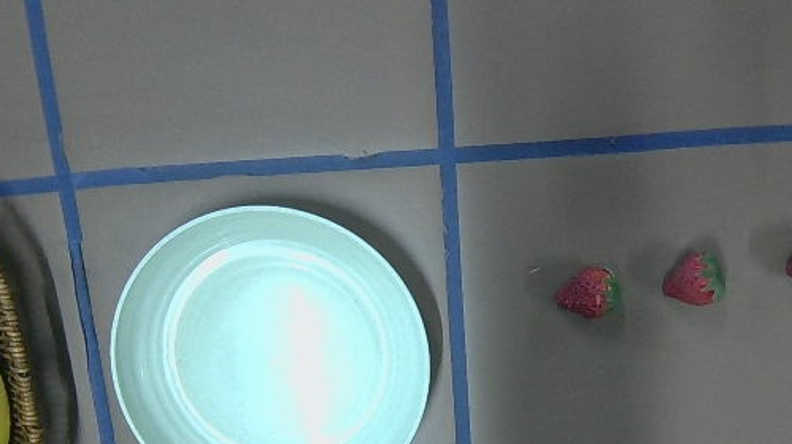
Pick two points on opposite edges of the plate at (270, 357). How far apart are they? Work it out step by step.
True span: about 19.7 cm
Edges: (111, 359), (429, 359)
Apparent span = 429 - 111 = 318 px
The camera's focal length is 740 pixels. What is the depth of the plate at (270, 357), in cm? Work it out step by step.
Depth = focal length * true span / apparent span = 740 * 19.7 / 318 = 45.8 cm
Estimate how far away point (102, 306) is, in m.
0.473
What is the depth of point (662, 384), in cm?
47.6
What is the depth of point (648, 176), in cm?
44.6
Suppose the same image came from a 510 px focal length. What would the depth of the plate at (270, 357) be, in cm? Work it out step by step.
Depth = focal length * true span / apparent span = 510 * 19.7 / 318 = 31.6 cm
